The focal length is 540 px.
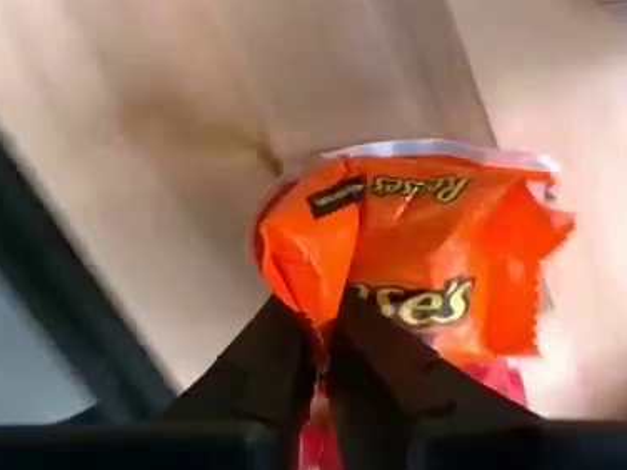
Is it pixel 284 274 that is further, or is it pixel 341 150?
pixel 341 150

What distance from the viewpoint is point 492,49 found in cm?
11.3

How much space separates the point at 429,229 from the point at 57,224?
0.268 ft

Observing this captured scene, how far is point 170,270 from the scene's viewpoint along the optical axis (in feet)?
0.41

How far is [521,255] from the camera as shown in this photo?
0.11 metres

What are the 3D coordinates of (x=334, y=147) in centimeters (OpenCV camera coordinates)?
(0.4, -1.9, 11.8)

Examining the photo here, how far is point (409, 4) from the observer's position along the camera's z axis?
108 mm

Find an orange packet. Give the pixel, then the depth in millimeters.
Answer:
(424, 259), 102 millimeters

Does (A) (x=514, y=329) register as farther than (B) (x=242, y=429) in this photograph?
Yes

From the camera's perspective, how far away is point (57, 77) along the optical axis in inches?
4.21

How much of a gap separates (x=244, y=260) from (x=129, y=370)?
4.3 centimetres

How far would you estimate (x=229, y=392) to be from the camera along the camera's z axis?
0.212 ft

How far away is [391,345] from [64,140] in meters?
0.08

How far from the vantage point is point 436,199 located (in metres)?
0.10

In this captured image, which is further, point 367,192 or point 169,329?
point 169,329

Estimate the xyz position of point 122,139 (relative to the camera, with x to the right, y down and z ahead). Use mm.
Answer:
(-41, -21, 113)

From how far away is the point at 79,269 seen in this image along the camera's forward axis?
124 mm

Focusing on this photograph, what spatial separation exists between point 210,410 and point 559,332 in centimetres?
11.0
